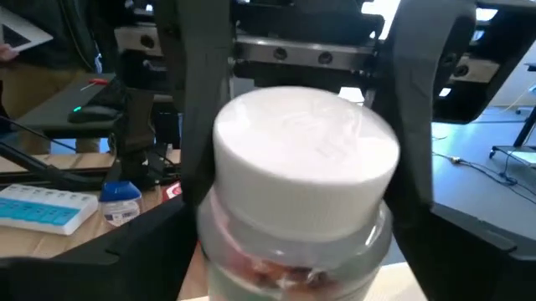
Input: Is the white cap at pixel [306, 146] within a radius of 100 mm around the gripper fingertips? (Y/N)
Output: Y.
